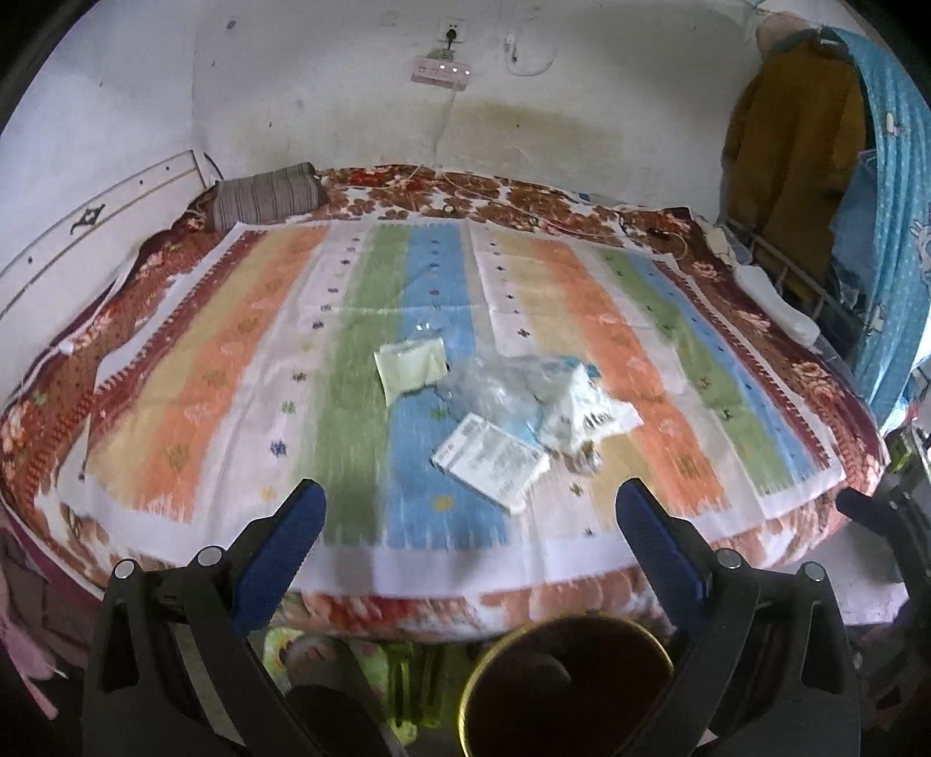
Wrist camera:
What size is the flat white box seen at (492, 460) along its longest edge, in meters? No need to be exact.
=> about 0.10 m
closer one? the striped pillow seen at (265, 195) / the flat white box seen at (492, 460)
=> the flat white box
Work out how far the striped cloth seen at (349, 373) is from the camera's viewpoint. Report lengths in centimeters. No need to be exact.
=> about 46 cm
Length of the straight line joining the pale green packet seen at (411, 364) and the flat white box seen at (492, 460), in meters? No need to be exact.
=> about 0.15 m
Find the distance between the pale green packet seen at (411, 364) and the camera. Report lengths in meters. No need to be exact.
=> about 0.42 m
